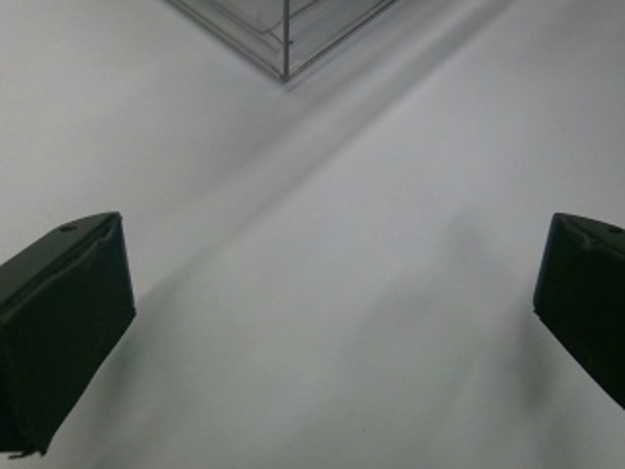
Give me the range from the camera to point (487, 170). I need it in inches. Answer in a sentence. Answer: I'd estimate 5 inches.
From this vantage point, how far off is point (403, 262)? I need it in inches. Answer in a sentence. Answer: That's 5 inches.
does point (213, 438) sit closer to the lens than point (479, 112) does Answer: Yes
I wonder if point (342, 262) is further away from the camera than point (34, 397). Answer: Yes
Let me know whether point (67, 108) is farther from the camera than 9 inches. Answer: No
